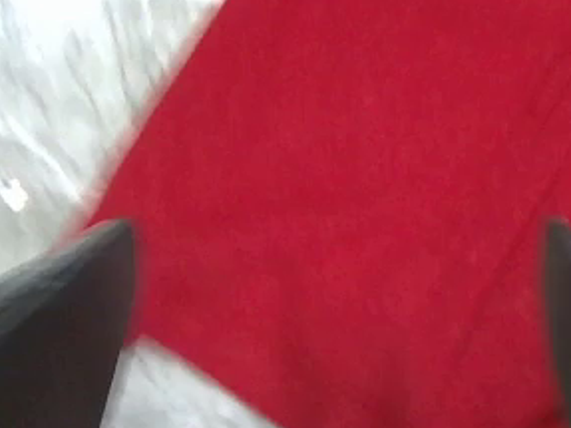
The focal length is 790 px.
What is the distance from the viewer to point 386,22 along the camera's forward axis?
25.6 centimetres

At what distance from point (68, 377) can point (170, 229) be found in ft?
0.479

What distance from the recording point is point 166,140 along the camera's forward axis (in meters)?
0.259

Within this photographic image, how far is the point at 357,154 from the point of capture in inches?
10.30

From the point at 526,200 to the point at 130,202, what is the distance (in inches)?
5.26

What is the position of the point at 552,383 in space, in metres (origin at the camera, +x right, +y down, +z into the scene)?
(0.094, 0.060, 0.274)

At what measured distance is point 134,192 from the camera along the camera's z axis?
262 millimetres

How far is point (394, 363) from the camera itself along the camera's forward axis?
272 mm

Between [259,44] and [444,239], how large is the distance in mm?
91

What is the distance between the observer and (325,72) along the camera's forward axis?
0.845 ft

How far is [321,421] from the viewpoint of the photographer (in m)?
0.274

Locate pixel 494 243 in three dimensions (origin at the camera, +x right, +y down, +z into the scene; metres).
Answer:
(0.072, 0.010, 0.267)

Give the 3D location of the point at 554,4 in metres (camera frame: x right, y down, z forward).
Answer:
(0.092, -0.071, 0.255)

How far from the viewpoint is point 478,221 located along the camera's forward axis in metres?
0.266

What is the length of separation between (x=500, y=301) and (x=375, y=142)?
71mm

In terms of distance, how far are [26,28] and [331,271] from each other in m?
0.127

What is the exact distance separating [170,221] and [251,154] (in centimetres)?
3.5

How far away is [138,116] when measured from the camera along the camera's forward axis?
26.0cm
